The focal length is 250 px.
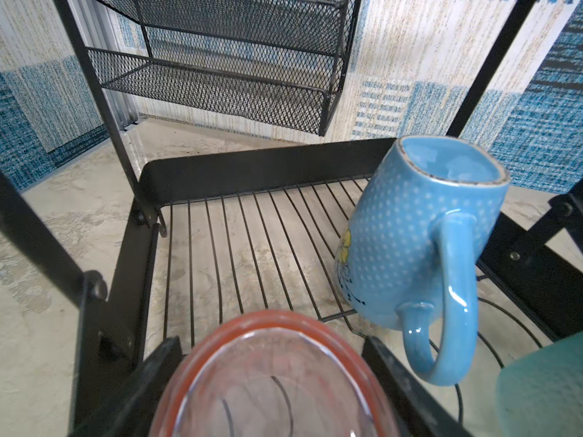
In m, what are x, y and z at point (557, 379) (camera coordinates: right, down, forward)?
(0.120, 0.068, 0.124)

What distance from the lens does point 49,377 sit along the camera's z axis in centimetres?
15.7

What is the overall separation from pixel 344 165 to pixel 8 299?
0.347m

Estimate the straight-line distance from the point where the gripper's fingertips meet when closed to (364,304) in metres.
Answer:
0.100

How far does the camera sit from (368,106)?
393mm

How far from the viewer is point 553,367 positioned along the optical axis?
0.127 m

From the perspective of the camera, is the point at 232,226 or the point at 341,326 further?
the point at 232,226

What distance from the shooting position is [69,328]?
0.591 feet

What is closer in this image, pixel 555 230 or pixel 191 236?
pixel 555 230

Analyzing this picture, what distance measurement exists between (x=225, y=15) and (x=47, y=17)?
0.870 ft

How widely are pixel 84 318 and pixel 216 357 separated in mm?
54

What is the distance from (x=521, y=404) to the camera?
0.136 m

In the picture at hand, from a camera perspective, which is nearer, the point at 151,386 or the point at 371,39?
the point at 151,386

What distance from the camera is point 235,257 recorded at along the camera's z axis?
0.229 metres

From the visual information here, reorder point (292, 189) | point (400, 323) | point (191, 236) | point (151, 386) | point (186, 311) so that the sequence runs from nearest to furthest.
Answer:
point (151, 386)
point (400, 323)
point (186, 311)
point (191, 236)
point (292, 189)

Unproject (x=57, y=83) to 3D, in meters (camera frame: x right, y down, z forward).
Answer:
(-0.378, -0.204, 0.363)

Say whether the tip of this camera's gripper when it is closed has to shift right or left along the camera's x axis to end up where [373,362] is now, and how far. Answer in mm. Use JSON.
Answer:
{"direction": "right", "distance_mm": 37}

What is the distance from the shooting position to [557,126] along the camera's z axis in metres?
0.360

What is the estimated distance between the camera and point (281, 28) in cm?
34.9

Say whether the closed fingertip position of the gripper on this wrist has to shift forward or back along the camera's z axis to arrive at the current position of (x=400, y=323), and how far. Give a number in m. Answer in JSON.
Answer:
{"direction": "forward", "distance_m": 0.067}

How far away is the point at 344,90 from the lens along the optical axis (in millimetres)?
388

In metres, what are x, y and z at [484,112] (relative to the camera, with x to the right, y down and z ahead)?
(0.267, -0.138, 0.367)

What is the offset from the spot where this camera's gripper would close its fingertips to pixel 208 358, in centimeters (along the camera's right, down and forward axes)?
(-2.0, -0.6, -1.5)

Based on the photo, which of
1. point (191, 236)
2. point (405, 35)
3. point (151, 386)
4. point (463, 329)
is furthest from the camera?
point (405, 35)

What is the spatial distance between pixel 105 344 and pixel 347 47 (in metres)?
0.398

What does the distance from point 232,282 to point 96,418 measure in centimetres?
15.4

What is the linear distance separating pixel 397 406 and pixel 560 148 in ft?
1.552
